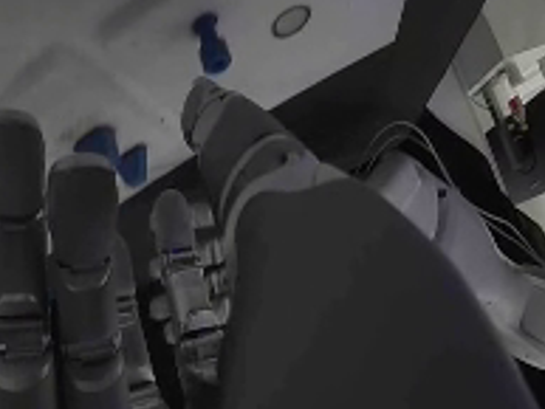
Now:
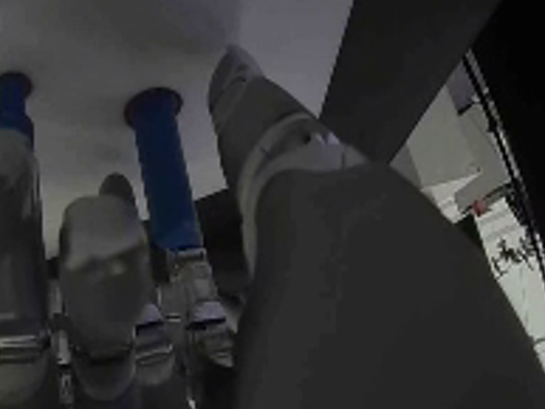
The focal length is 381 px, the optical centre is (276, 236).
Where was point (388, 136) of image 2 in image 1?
[463, 13]
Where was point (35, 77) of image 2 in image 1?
[220, 13]
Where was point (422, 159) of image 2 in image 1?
[501, 27]
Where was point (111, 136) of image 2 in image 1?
[261, 45]
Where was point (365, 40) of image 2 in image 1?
out of view
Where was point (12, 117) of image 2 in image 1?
[214, 41]
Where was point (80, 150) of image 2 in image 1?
[238, 59]
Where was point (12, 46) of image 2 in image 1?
out of view
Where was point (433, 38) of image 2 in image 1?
out of view
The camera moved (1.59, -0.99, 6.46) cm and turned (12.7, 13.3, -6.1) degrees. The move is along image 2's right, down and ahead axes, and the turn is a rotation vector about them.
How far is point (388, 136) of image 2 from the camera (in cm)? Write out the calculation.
Same point in image 1: (463, 13)
Lens distortion: too large to triangulate
Estimated depth ≈ 28.5 cm
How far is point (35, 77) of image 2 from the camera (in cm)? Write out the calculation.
Same point in image 1: (220, 13)
Lens distortion: too large to triangulate
Estimated depth ≈ 9.7 cm
